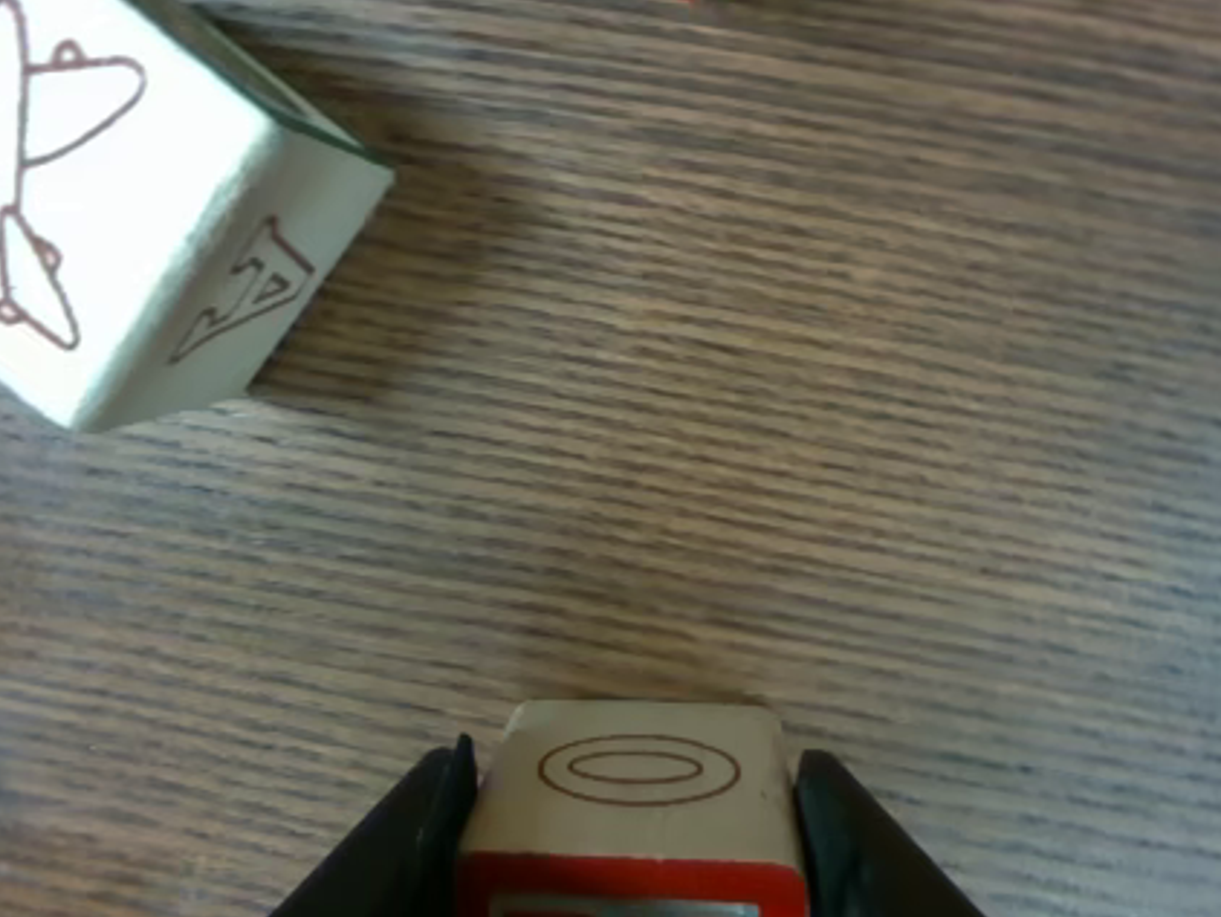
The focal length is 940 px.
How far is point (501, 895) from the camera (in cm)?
7.3
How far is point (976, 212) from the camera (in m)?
0.10
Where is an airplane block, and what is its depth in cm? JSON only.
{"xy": [79, 183], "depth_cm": 7.0}
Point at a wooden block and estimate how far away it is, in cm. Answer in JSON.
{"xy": [632, 846], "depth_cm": 7.5}
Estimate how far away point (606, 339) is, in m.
0.10
